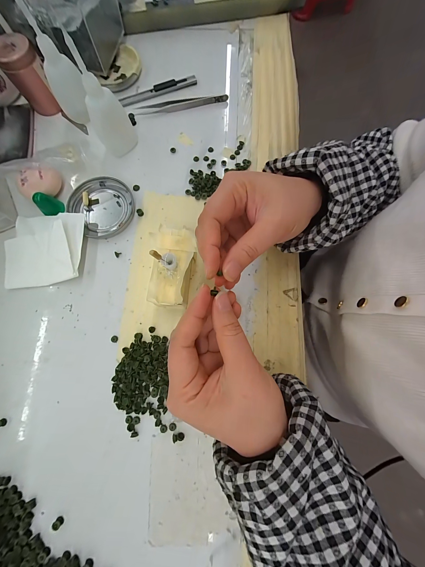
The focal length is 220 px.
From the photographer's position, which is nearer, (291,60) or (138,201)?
(138,201)

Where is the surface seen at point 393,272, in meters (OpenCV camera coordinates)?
(0.160, -0.010, 0.193)

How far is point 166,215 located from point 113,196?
0.07m

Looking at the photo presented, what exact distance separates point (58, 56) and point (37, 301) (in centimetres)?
27.0

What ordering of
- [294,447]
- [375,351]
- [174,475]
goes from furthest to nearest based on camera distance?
[174,475] > [375,351] > [294,447]

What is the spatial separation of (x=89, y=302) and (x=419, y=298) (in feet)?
1.02

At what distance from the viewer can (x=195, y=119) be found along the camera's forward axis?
0.995ft

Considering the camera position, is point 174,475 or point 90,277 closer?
point 174,475

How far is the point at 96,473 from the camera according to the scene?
0.21 metres

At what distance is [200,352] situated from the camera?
18.1 cm

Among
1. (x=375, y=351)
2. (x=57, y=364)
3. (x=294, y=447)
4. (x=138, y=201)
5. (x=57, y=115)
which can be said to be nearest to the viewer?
(x=294, y=447)

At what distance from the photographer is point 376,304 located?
0.649ft

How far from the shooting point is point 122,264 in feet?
0.86

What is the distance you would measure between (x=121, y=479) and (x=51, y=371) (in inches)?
5.06

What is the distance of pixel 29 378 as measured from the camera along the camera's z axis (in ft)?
0.78

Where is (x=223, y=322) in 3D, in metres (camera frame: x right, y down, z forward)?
(0.008, 0.027, 0.155)

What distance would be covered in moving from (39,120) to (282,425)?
0.46 metres

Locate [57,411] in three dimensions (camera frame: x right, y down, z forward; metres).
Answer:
(-0.158, 0.131, 0.229)

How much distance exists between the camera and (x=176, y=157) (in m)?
0.29

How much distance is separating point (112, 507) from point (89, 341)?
0.511 ft

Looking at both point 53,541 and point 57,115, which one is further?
point 57,115

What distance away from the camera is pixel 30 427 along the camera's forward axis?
0.23 metres

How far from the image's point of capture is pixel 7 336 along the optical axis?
9.72 inches
